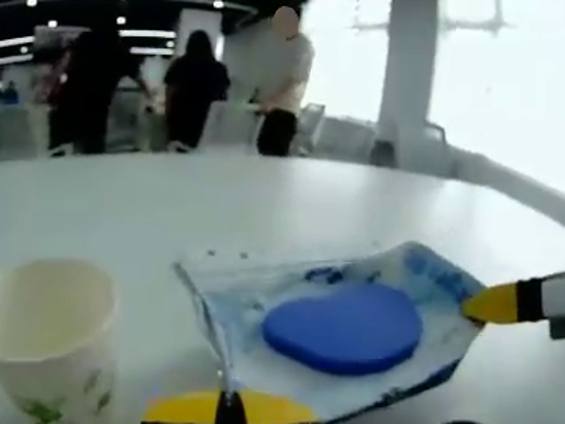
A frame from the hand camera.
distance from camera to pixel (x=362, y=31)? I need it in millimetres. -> 3111 mm or so.
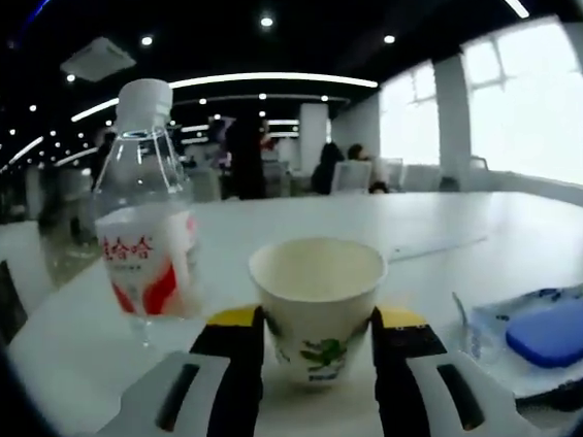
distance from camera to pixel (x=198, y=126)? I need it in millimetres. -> 4867 mm or so.
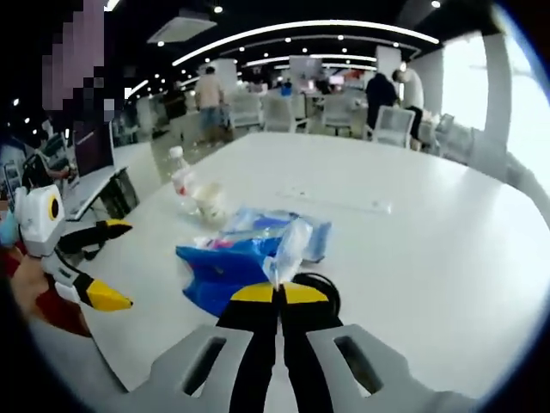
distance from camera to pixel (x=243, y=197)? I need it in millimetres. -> 482 mm or so.
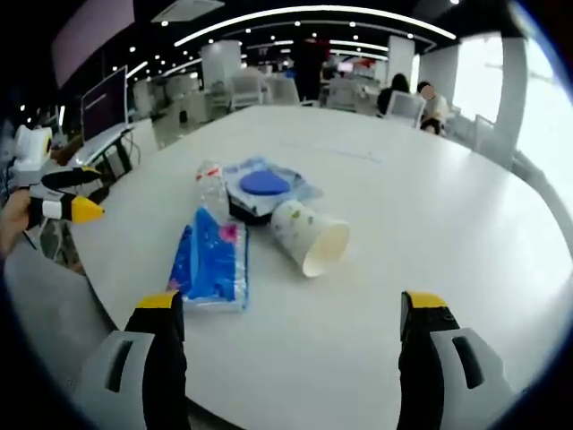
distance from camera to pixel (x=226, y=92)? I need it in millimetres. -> 2999 mm or so.
